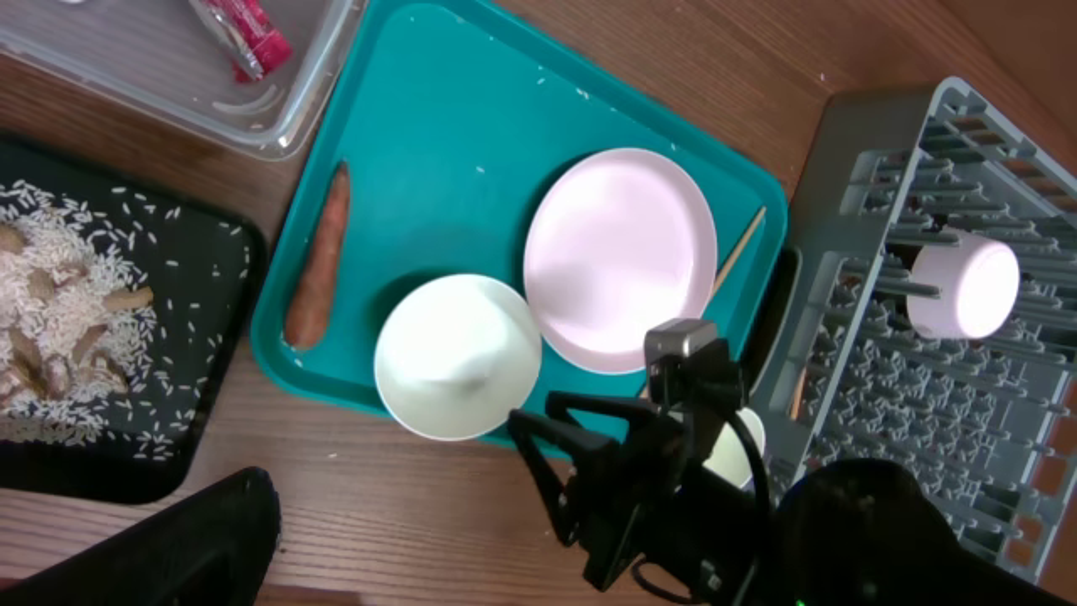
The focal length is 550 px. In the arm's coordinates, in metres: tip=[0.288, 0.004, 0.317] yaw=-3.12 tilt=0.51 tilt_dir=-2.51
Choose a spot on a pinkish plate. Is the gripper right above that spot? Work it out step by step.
Pinkish plate: at (621, 258)
Going straight down, the gripper lands at: (349, 279)
Error right in the picture ≈ 0.221 m
Error up in the picture ≈ 0.009 m
Picture right, in the arm's axes = (cos(yaw), sin(yaw)) = (cos(-3.12), sin(-3.12)) = (-1.000, -0.022)
Picture up, in the arm's axes = (-sin(yaw), cos(yaw)) = (0.022, -1.000)
Move = error right × picture right + error up × picture up = 0.221 × (-1.000, -0.022) + 0.009 × (0.022, -1.000) = (-0.221, -0.014) m
Goal = tip + move = (0.288, 0.004) + (-0.221, -0.014) = (0.067, -0.010) m
Length of the move = √((-0.221)² + (-0.014)²) = 0.221 m
Lined up (within 0.02 m)? 0.221 ≥ 0.02, so no
